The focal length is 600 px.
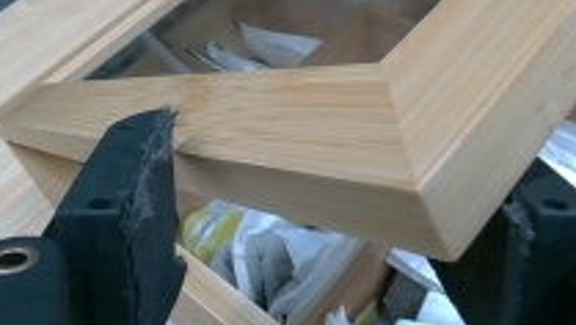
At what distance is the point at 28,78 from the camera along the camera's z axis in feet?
1.248

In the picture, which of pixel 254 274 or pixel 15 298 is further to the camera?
pixel 254 274

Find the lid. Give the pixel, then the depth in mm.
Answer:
(323, 119), 96 mm

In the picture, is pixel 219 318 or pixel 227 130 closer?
pixel 227 130

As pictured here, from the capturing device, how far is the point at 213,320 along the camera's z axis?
196 mm

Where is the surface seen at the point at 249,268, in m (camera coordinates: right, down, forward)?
(-0.014, 0.038, 0.213)

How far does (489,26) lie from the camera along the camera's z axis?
94 millimetres

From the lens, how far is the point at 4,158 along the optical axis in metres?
0.340

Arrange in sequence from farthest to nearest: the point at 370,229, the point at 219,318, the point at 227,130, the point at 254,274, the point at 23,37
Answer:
the point at 23,37, the point at 254,274, the point at 219,318, the point at 227,130, the point at 370,229

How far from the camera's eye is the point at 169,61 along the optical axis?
0.279 m

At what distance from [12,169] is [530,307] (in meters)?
0.317

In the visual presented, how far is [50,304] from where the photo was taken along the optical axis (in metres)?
0.064

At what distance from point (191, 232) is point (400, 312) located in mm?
85

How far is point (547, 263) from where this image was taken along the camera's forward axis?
0.079 metres

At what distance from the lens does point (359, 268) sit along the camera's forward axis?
7.96 inches

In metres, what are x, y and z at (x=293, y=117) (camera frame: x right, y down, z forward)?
(0.001, -0.008, 0.103)

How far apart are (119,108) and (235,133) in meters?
0.077

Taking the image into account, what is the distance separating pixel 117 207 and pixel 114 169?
0.45 inches
